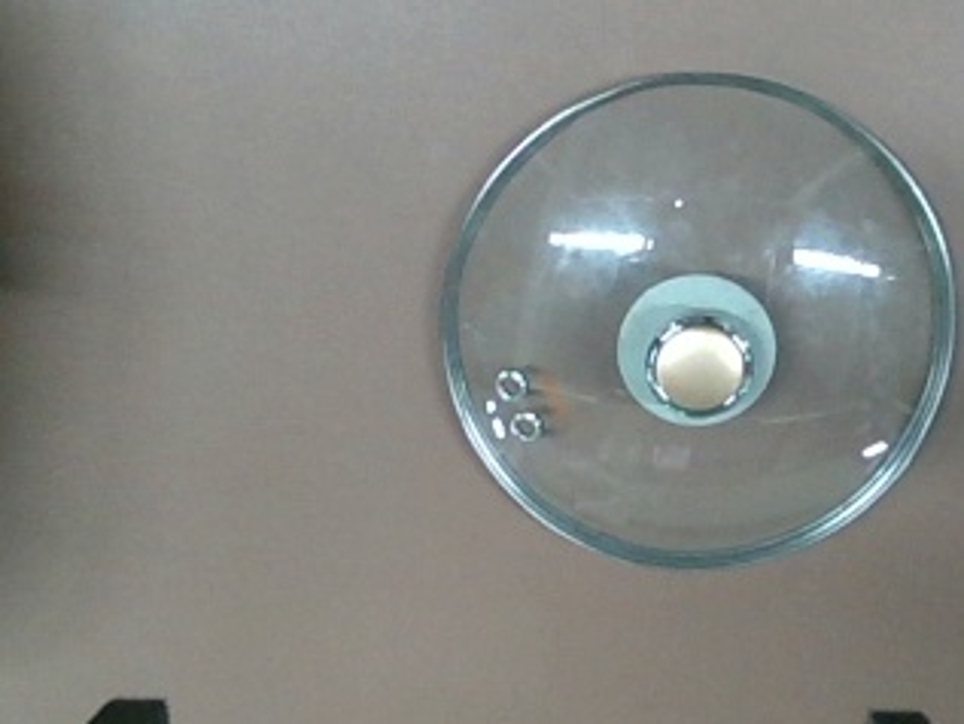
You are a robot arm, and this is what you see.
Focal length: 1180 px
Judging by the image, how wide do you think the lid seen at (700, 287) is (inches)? 9.5 in
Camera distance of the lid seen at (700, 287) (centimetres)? 52.4 cm
